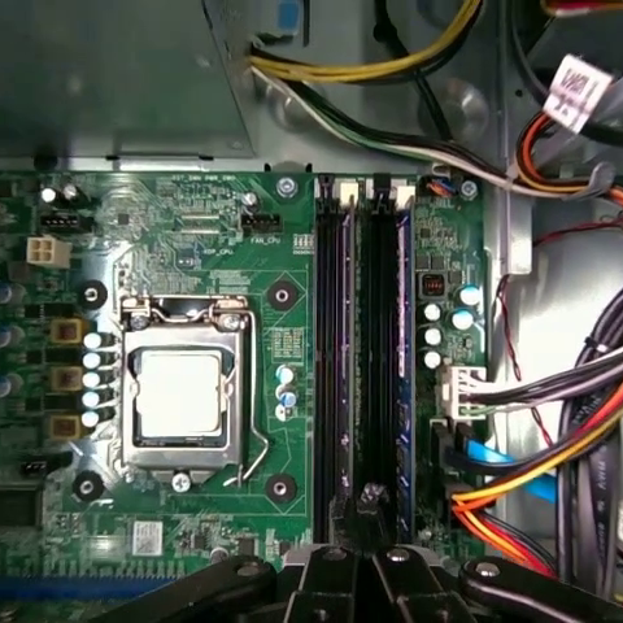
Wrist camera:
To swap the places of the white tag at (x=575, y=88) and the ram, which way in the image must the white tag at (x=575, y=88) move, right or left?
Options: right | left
left
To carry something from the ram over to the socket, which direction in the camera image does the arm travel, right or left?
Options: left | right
left
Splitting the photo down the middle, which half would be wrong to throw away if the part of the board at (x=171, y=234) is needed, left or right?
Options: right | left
left
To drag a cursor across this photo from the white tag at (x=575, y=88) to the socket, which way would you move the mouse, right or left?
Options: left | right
left
